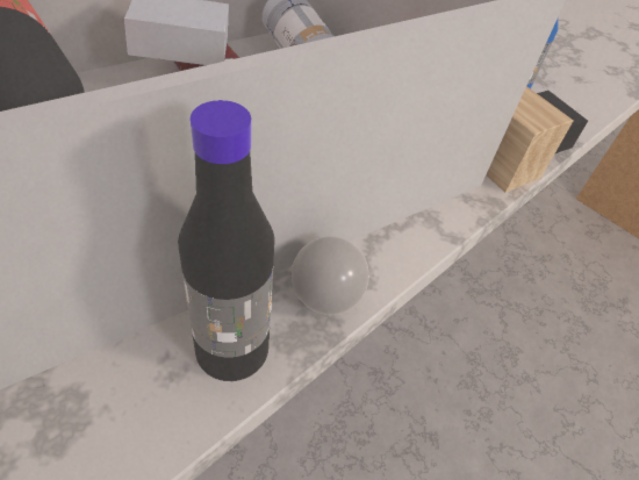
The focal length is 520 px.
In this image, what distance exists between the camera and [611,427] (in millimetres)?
1380

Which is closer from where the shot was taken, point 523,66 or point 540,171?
point 523,66

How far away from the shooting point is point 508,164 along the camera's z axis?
0.57 m

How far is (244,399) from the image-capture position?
406 mm

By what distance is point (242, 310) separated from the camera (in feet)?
1.12

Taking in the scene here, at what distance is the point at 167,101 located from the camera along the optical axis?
11.62 inches

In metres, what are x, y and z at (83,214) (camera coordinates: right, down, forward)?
(-0.144, -0.016, 0.319)

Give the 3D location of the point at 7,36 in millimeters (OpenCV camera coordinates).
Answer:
(-218, -142, 363)

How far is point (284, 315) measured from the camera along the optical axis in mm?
458

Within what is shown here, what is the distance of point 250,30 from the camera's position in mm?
745

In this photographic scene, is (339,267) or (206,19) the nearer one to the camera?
(339,267)

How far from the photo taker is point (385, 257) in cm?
51.2

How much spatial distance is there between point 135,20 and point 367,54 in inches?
11.82

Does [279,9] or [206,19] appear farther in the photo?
[279,9]

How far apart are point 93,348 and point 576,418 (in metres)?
1.35

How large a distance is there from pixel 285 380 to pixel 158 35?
377mm

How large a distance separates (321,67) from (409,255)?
0.772ft
